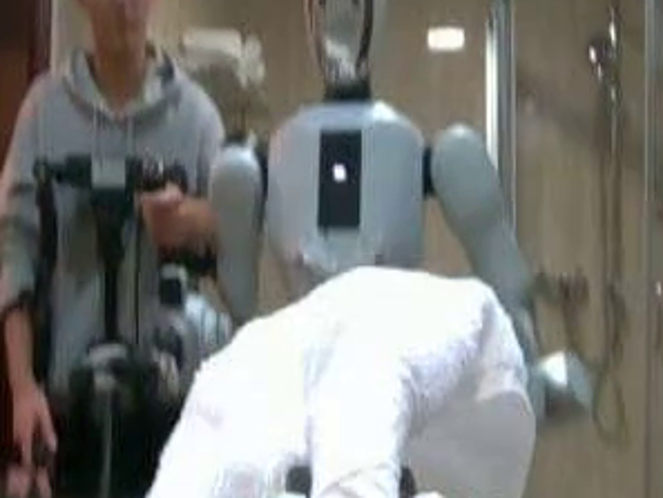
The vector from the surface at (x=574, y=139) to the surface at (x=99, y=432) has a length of 1.7 m.
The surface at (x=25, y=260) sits 1.2 m from the camera.
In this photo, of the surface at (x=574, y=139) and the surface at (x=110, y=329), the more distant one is the surface at (x=574, y=139).
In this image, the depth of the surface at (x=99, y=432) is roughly 1.2 m.
